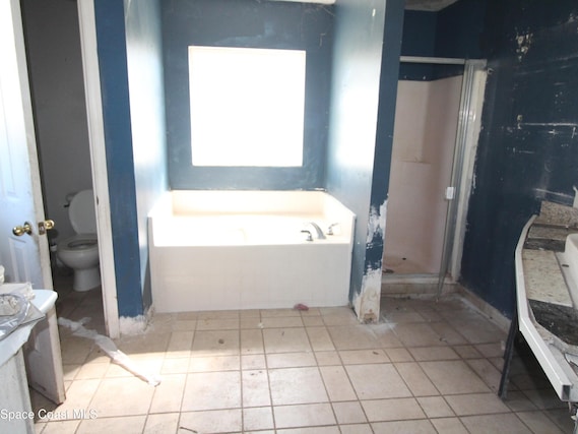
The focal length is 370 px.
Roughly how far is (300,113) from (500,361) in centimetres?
241

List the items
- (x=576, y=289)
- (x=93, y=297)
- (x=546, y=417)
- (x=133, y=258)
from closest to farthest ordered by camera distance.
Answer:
1. (x=576, y=289)
2. (x=546, y=417)
3. (x=133, y=258)
4. (x=93, y=297)

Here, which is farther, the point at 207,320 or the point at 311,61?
the point at 311,61

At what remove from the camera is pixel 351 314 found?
2607 mm

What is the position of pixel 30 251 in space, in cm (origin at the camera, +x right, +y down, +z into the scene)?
(-114, 15, 161)

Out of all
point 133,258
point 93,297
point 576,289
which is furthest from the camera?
point 93,297

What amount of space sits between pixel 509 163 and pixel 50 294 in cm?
266

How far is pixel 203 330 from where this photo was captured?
2.35 meters

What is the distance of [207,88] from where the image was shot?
3175 millimetres

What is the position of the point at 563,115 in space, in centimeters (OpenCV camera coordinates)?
(151, -56, 204)

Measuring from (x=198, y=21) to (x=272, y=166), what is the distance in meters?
1.33

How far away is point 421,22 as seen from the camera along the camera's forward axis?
10.5ft

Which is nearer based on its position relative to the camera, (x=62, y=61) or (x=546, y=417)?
(x=546, y=417)

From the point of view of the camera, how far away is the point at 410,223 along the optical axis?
11.8 feet

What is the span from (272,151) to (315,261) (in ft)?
4.12

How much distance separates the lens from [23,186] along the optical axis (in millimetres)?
1553

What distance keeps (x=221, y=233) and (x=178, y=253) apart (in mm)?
562

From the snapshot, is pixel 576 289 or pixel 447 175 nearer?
pixel 576 289

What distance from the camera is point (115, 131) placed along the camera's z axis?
2008mm

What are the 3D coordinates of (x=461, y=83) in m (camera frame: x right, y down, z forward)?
(1.37, -1.05, 2.91)

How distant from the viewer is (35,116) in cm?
305

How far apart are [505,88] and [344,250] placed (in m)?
1.54

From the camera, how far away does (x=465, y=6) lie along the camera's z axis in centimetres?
282
